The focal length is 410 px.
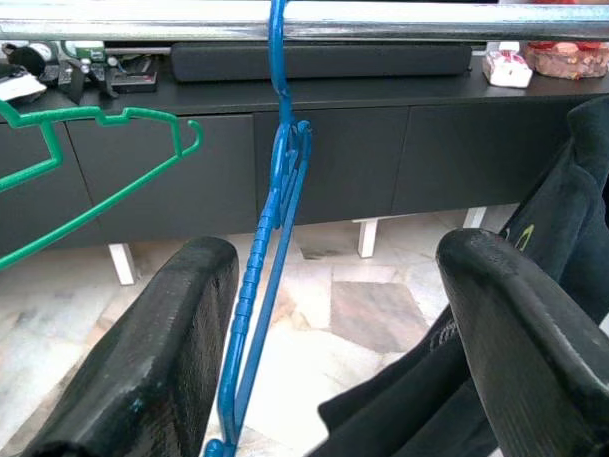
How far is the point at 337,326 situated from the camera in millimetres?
1086

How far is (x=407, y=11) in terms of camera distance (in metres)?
0.235

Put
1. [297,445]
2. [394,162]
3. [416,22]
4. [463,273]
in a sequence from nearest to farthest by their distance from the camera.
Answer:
[463,273], [416,22], [297,445], [394,162]

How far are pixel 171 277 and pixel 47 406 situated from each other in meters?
1.042

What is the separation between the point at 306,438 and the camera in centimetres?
85.4

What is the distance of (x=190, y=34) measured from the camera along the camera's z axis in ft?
0.766

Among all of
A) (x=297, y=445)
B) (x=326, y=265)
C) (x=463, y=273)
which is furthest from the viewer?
(x=326, y=265)

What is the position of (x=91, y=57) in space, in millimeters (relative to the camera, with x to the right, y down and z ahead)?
(-536, -431, 1042)

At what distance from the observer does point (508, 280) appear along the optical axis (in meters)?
0.073

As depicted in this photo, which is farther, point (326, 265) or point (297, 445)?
point (326, 265)

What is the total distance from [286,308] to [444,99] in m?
0.672

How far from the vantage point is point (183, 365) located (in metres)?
0.062

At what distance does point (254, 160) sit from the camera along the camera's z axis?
0.939m

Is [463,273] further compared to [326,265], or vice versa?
[326,265]

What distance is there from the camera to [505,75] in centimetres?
103.4

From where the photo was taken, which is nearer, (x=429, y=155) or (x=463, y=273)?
(x=463, y=273)

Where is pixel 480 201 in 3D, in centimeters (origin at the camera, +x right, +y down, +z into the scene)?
(51.3, -7.8, 117.1)

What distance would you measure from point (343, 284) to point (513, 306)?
1.158 metres

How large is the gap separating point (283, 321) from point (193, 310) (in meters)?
1.056

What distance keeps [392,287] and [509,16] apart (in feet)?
3.333

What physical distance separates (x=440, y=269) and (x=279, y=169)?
0.167m

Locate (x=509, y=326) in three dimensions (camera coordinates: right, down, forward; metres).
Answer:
(0.035, 0.017, 0.068)

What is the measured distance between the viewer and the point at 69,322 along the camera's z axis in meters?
1.067
